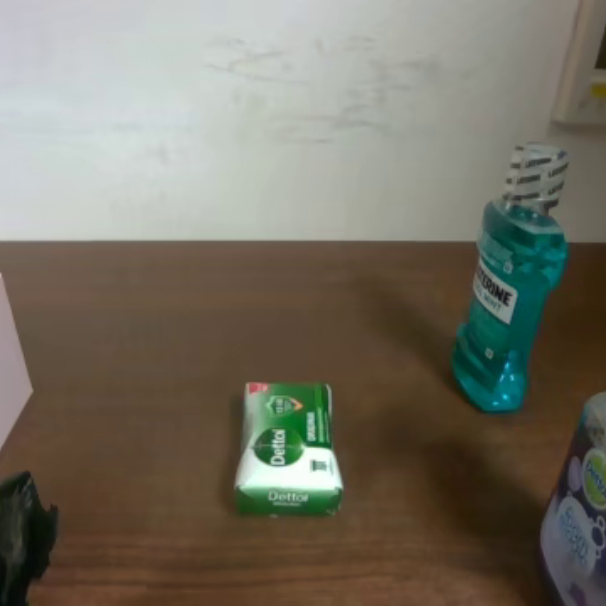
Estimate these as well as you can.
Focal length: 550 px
Q: Which side of the image is free of the teal mouthwash bottle at (519, 243), right or left?
A: left
Q: From the camera's viewpoint, on which side of the teal mouthwash bottle at (519, 243) is the green soap packet at (287, 470) not located: right or left?
A: right
Q: If the photo is rotated 90 degrees clockwise, which ends up farther right: the green soap packet at (287, 470) or the teal mouthwash bottle at (519, 243)?
A: the teal mouthwash bottle
